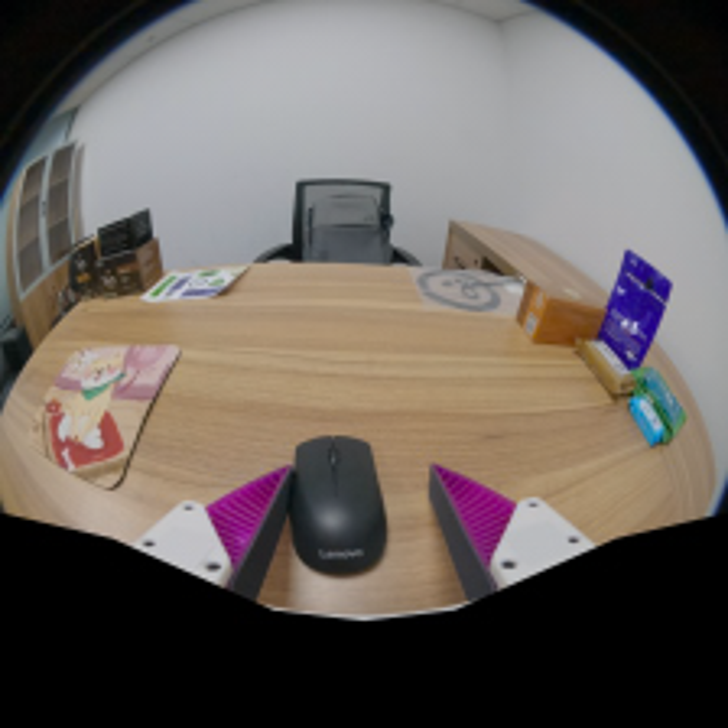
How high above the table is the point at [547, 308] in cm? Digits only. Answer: 5.8
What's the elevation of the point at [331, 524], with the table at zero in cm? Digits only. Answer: 4.3
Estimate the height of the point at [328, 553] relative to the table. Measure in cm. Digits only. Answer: 3.3
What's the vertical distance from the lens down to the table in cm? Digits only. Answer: 19.3
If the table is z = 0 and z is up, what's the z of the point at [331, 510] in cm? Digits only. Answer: 4.5
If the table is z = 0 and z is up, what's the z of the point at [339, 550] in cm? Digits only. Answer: 3.5
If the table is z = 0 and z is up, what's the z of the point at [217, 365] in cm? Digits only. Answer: 0.0
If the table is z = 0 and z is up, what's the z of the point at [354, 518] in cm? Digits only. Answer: 4.4
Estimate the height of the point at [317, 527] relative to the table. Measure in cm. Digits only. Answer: 4.1
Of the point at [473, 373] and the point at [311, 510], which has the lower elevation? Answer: point at [473, 373]
